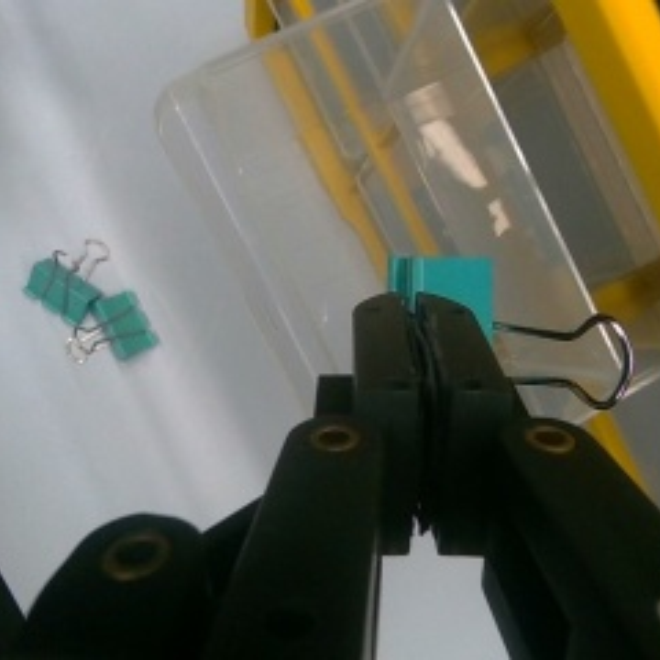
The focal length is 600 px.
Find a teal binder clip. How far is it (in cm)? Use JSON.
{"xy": [455, 279], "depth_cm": 14.3}
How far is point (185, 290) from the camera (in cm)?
41.9
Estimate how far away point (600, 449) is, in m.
0.073
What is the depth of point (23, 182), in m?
0.400
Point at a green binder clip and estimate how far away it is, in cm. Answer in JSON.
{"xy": [122, 334], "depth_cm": 39.9}
